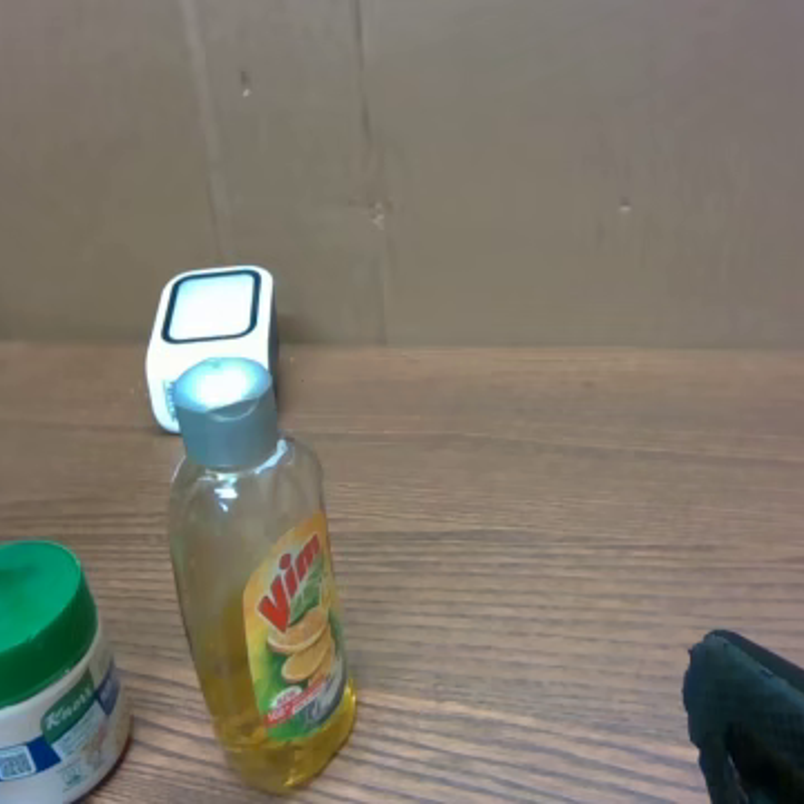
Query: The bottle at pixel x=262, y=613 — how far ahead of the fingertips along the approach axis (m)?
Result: Close to 0.111 metres.
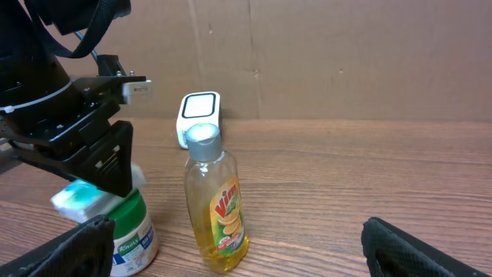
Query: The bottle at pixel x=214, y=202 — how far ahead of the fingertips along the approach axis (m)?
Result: Close to 0.111 metres.
